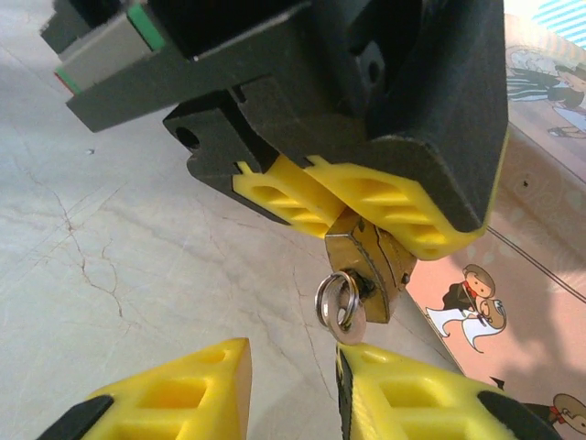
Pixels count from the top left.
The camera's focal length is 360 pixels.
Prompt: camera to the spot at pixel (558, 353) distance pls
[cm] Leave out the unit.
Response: 11.8

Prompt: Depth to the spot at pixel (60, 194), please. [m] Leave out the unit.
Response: 0.174

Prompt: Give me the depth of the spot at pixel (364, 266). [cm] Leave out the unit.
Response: 8.7

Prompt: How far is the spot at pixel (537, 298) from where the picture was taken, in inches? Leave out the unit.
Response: 4.7

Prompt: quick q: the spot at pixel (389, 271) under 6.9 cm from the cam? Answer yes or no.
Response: No.

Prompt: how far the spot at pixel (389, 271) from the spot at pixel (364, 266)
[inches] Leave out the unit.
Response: 0.4

